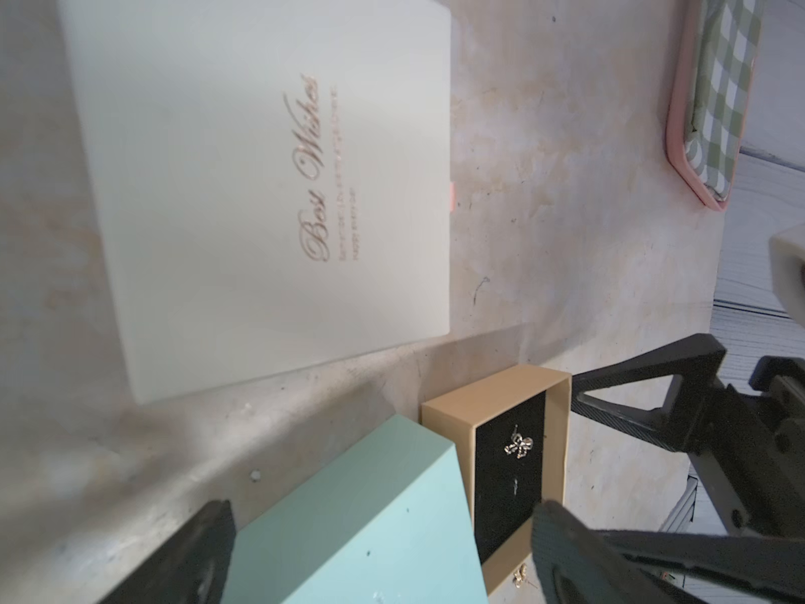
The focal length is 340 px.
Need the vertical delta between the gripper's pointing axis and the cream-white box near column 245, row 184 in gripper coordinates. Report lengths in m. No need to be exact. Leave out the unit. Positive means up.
+0.08
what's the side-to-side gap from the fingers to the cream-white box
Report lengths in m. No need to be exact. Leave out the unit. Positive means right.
-0.03
